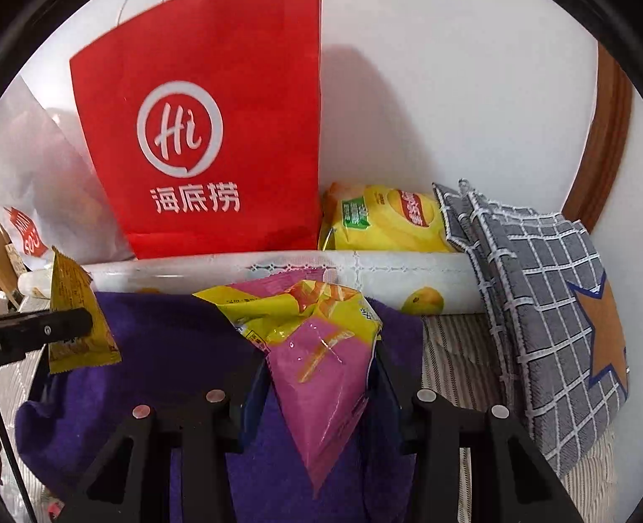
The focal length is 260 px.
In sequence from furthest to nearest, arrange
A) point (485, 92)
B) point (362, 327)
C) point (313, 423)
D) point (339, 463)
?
point (485, 92)
point (339, 463)
point (362, 327)
point (313, 423)

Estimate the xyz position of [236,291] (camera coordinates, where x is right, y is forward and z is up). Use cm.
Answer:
(-3.5, 10.1, -1.2)

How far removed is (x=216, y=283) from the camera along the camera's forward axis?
197mm

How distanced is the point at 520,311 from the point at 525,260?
10.3cm

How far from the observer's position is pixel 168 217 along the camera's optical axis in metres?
0.219

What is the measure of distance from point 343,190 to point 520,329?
0.230m

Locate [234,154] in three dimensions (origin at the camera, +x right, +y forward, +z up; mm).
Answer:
(-65, 177, 83)

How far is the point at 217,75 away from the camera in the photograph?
0.132 metres

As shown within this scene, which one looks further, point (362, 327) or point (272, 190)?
point (272, 190)

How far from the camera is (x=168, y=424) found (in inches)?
2.31

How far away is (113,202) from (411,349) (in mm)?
317

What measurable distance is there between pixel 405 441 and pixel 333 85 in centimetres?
31.7

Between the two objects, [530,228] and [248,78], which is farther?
[530,228]

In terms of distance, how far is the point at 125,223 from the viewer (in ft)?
0.732

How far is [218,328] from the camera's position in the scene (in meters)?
0.199

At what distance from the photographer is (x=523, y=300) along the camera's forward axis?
15.0 centimetres

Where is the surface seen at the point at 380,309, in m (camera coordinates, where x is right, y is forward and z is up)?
(0.045, 0.191, -0.036)

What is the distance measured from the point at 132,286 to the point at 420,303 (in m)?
0.261

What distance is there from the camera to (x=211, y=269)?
0.199 meters

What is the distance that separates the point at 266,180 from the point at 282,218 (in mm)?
38

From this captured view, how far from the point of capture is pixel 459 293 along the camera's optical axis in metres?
0.207

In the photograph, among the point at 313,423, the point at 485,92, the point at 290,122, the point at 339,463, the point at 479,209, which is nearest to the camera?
the point at 313,423

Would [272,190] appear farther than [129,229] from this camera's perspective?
No
